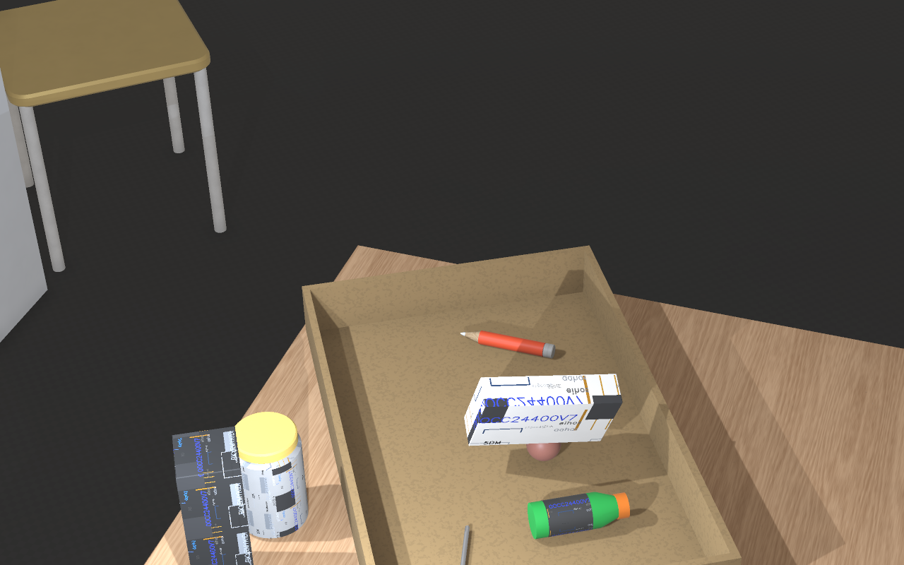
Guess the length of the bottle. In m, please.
0.12 meters
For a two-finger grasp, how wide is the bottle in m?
0.04 meters
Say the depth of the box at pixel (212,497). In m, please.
1.71 meters
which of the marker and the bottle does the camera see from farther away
the marker
